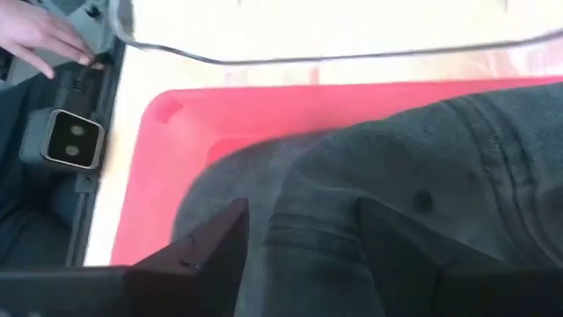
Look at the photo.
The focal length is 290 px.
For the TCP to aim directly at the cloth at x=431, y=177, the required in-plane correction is 48 mm right and 11 mm up.
